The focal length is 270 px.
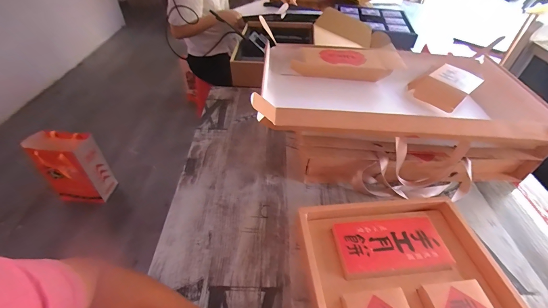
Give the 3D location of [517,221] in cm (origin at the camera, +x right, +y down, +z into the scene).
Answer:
(48.7, 13.4, 54.8)

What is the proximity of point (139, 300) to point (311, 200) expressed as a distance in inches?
13.46

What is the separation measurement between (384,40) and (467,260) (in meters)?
0.948

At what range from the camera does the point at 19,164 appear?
4.192 feet

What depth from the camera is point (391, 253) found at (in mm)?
424

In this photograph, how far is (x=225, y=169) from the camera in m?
0.617

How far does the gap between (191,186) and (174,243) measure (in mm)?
131

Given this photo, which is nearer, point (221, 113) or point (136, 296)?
point (136, 296)

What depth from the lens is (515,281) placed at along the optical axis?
45.1 cm

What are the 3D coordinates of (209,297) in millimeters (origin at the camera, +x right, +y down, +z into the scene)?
(-99, 219, 420)

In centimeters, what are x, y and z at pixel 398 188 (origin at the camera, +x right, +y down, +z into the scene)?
(26.6, 7.5, 58.8)

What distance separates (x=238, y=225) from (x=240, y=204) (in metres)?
0.049

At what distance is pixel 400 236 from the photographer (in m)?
0.448

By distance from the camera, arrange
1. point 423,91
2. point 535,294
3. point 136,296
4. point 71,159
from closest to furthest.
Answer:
point 136,296
point 535,294
point 423,91
point 71,159

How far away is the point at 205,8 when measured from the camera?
1.315 metres

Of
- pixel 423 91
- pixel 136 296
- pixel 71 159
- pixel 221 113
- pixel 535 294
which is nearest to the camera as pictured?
pixel 136 296

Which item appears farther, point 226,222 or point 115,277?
point 226,222

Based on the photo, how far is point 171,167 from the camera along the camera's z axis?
5.247ft

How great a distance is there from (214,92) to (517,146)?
77.3 cm

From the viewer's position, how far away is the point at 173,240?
48.9cm

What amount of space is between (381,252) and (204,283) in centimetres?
28.0

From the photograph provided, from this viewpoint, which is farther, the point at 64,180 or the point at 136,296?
the point at 64,180

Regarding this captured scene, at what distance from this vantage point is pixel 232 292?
0.427m
